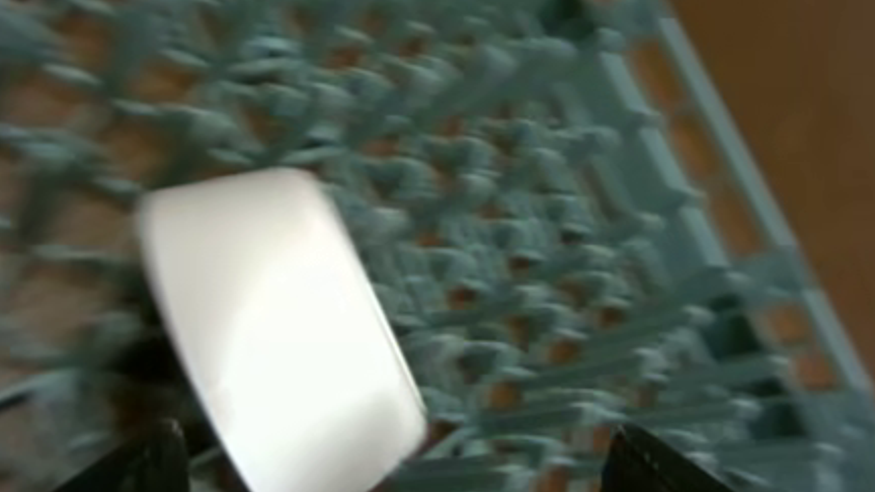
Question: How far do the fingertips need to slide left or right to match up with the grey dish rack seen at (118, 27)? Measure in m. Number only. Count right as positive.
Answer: -0.12

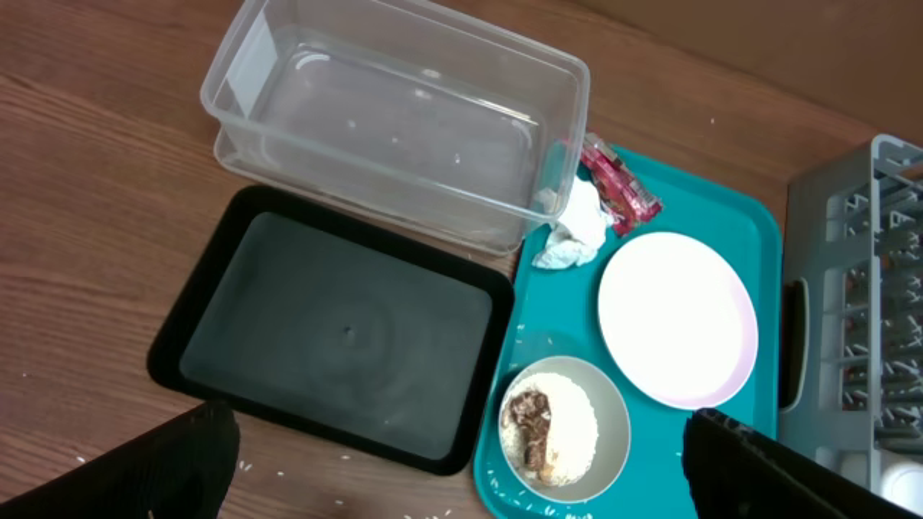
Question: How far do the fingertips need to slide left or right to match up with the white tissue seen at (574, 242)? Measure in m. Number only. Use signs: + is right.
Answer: 0.11

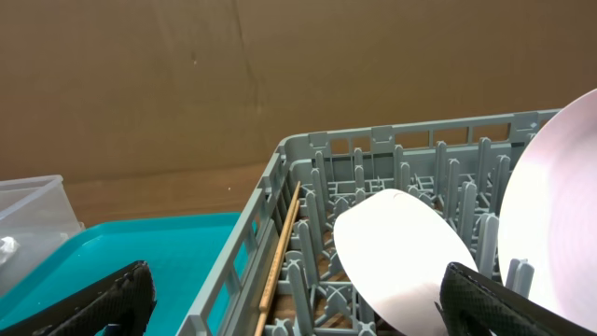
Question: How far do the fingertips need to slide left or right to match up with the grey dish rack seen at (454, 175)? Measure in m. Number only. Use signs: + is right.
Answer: 0.18

